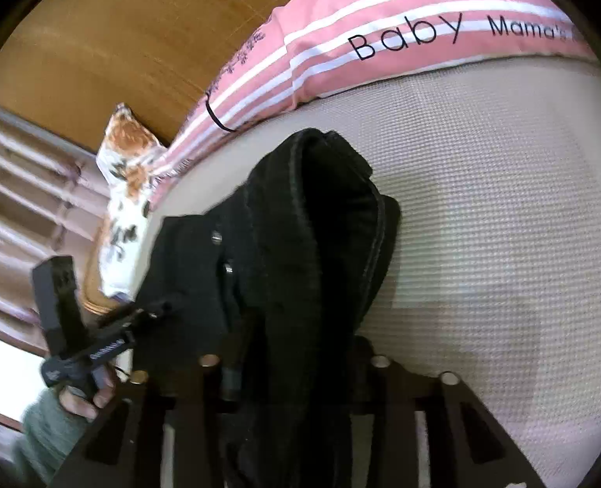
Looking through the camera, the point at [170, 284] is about 20.7 cm away.
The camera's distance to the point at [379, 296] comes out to 11.9 cm.
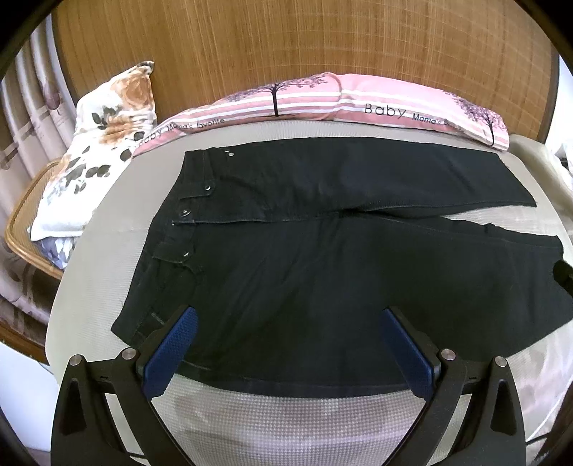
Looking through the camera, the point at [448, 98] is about 35.8 cm away.
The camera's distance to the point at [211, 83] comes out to 50.9 cm.
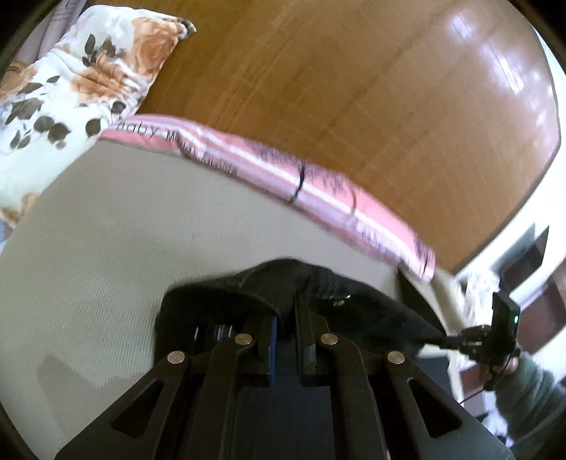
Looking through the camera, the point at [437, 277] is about 81.6 cm away.
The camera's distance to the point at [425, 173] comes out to 58.7 cm.
